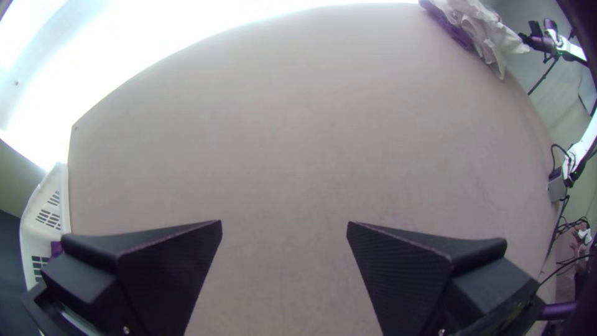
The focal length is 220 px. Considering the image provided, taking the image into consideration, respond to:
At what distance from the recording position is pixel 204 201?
0.731ft

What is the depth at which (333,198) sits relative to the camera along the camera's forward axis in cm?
21.9

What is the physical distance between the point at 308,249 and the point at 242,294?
0.264 feet

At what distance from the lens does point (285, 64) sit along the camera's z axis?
29.3 centimetres

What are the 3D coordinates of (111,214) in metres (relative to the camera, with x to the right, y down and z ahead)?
(-0.235, 0.058, 0.219)

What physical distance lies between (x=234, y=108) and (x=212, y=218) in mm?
141

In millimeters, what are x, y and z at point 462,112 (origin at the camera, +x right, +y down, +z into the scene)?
(302, -101, 258)

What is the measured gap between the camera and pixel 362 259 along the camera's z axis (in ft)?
0.298

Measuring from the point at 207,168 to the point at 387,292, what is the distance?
21.8 cm

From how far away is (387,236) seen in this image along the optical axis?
7.2cm

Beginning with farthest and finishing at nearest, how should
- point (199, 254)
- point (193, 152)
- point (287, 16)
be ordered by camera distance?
point (287, 16) → point (193, 152) → point (199, 254)

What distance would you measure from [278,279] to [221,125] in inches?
7.48

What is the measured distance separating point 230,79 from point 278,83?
2.82 inches

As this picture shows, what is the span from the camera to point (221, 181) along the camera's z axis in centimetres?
23.0

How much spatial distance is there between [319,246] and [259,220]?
0.217ft

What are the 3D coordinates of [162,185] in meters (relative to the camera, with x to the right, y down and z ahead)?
(-0.147, 0.016, 0.231)

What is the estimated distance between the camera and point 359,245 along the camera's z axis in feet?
0.309

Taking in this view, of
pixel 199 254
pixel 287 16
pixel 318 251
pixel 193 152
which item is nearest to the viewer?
pixel 199 254

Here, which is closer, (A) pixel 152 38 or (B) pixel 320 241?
(B) pixel 320 241

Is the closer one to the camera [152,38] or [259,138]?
[259,138]

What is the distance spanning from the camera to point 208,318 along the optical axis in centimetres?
17.6

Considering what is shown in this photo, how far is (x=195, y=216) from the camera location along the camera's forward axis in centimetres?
21.7
